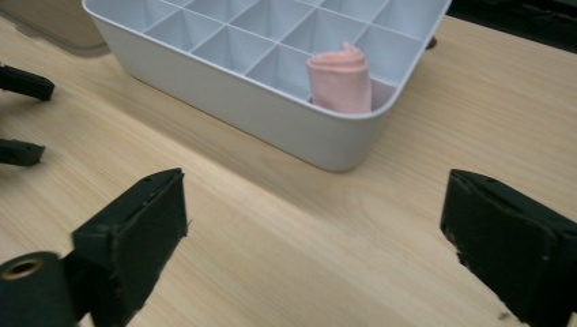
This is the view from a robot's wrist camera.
How far does the camera sit from the box wall at x=238, y=96?
Options: 10.9 cm | 23.9 cm | 2.2 cm | 4.9 cm
23.9 cm
Work out how far the pink roll at x=340, y=82 is from the camera's viewpoint.
Options: 22.8 cm | 35.0 cm | 9.7 cm | 14.9 cm
22.8 cm
Tell me how far into the scene the spot at x=422, y=220 sits, measured from the camera.
Options: 16.0 cm | 23.9 cm
23.9 cm
Is the spot at x=419, y=278 out past 38 cm from the camera?
Options: Yes | No
No
From this vantage point, how far off is the spot at x=30, y=132?
Options: 28.8 cm | 48.2 cm
28.8 cm
